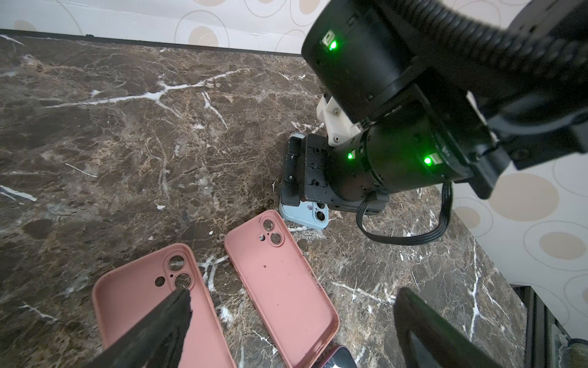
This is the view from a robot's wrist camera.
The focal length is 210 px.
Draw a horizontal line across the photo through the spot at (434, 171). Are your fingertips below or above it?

Below.

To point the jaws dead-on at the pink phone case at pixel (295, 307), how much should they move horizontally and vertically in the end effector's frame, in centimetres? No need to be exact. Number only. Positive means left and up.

[-1, -13]

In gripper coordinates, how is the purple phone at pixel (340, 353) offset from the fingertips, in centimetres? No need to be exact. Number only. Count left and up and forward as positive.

[-5, -16, 6]

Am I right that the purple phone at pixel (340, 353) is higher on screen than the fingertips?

No.

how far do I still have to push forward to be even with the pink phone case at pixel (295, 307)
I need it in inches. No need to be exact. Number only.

3

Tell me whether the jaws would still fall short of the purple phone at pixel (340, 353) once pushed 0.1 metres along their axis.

No.

